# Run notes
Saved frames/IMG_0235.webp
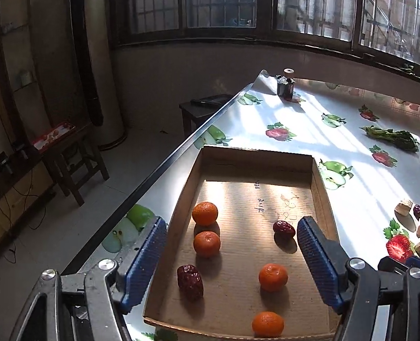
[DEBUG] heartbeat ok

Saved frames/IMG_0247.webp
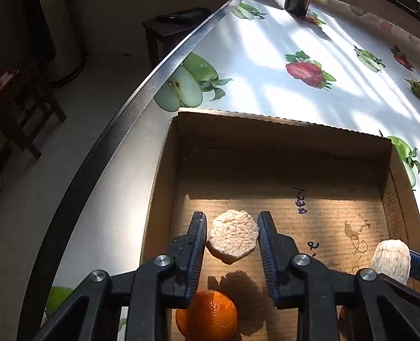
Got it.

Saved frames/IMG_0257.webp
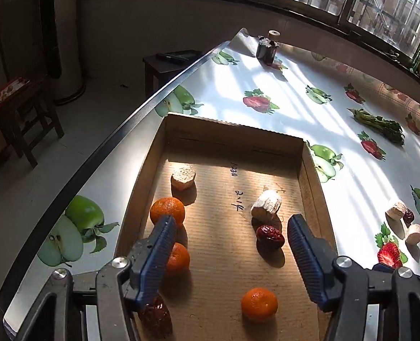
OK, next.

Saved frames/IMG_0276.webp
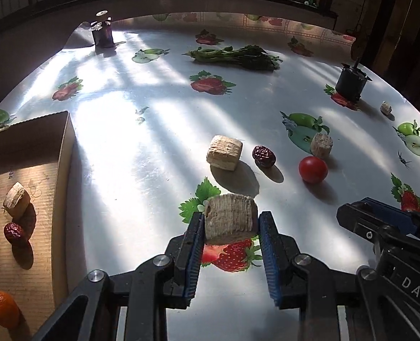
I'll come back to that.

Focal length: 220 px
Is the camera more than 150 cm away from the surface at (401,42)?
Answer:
No
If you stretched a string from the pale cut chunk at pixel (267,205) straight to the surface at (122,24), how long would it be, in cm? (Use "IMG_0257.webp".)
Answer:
Roughly 169 cm
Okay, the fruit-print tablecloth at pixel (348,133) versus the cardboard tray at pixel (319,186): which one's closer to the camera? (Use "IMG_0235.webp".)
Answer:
The cardboard tray
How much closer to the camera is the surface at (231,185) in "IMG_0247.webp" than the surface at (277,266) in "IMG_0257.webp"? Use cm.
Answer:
4 cm
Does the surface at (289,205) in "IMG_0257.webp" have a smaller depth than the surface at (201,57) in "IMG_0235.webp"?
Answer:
Yes
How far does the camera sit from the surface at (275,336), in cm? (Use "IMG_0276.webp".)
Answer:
Roughly 13 cm
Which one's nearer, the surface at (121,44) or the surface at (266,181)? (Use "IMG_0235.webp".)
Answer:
The surface at (266,181)
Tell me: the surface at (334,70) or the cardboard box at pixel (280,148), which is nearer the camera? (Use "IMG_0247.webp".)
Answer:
The cardboard box at pixel (280,148)
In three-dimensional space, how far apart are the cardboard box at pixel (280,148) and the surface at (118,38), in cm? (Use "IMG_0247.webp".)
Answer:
Roughly 170 cm
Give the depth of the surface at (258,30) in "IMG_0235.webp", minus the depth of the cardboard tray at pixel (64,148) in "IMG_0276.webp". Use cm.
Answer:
107 cm
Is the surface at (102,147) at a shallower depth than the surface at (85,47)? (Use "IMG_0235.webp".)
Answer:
No
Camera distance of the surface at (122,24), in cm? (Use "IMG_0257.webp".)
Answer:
Roughly 128 cm
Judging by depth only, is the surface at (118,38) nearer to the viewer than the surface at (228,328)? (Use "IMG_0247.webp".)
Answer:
No
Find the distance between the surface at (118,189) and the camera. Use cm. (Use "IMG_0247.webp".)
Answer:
Roughly 15 cm
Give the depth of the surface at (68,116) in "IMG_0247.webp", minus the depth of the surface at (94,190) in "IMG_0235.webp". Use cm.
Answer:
-28 cm
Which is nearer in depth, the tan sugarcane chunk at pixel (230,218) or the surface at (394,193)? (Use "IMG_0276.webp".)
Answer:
The tan sugarcane chunk at pixel (230,218)
